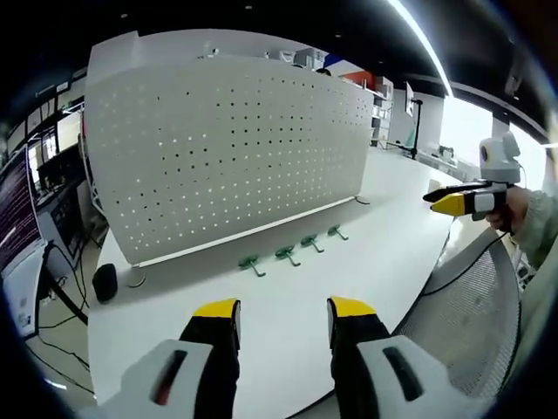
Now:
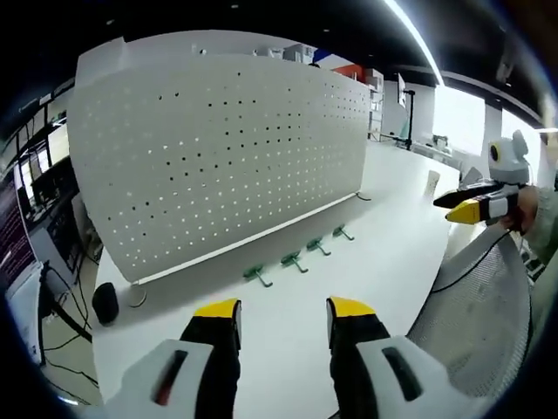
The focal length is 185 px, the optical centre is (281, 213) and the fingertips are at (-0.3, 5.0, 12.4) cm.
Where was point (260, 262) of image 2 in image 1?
[255, 254]
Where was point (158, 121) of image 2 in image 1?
[169, 117]
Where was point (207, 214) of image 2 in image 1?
[210, 205]
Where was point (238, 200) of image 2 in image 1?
[239, 194]
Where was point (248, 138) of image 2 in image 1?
[252, 137]
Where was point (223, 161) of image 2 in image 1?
[227, 157]
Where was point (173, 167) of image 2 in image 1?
[181, 159]
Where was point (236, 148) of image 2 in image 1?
[240, 146]
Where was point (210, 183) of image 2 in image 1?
[214, 177]
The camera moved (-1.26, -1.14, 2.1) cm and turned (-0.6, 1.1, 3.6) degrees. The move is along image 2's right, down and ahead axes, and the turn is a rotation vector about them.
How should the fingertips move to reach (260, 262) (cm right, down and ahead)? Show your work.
Match in image 1: (255, 254)
Lens distortion: small
With the camera's turn undone = (255, 254) rotated by (0.6, -1.1, -3.6) degrees = (254, 254)
Shift in y = 254 − 262 = -8 px, too small to triangulate
Estimated depth ≈ 34.4 cm
Right of the camera ≈ -4.1 cm
Down from the camera ≈ 9.5 cm
Offset = (right, down, depth) − fingertips = (-4.1, 9.5, 34.4) − (-0.3, 5.0, 12.4) = (-3.8, 4.5, 22.0) cm
Would the fingertips close on that exact spot? no
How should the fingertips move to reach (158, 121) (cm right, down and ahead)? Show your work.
Match in image 1: (169, 117)
Lens distortion: too large to triangulate
Estimated depth ≈ 19.7 cm
Right of the camera ≈ -17.8 cm
Down from the camera ≈ -13.1 cm
Offset = (right, down, depth) − fingertips = (-17.8, -13.1, 19.7) − (-0.3, 5.0, 12.4) = (-17.5, -18.1, 7.3) cm
Would the fingertips close on that exact spot? no
